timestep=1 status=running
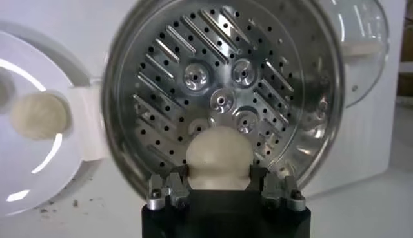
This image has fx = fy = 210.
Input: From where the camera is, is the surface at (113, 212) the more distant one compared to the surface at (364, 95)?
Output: No.
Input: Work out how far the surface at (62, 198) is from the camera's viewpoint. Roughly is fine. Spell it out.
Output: Forty-one centimetres.
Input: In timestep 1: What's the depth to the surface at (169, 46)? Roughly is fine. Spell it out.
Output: Twenty-seven centimetres.
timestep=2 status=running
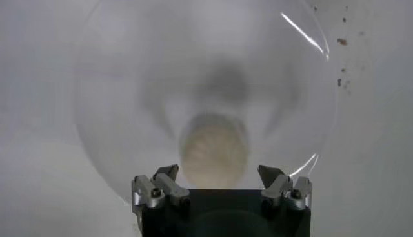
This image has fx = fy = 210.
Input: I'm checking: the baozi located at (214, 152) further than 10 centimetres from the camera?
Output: Yes.
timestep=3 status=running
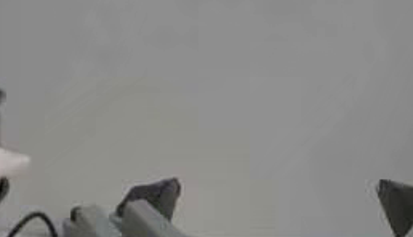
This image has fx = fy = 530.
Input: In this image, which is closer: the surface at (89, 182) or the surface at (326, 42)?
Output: The surface at (326, 42).
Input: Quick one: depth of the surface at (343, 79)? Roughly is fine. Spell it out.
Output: Fifty-six centimetres.
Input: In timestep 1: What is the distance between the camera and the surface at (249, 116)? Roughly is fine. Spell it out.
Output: Thirty-one centimetres.
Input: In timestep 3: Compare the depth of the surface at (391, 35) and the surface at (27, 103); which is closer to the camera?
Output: The surface at (391, 35).
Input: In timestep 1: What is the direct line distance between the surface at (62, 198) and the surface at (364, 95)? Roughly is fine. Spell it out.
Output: Seventy-six centimetres.
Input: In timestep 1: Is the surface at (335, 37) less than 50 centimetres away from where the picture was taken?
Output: Yes.
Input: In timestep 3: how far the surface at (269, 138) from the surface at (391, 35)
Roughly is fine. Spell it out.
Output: Eighteen centimetres.
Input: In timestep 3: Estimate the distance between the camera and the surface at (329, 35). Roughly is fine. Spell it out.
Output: Fifty-six centimetres.
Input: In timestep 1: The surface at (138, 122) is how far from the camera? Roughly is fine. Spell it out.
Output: Twenty-seven centimetres.
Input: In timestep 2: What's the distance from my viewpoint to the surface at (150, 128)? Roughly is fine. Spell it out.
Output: Twenty-seven centimetres.
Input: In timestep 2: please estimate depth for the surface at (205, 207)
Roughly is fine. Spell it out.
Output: Fourteen centimetres.
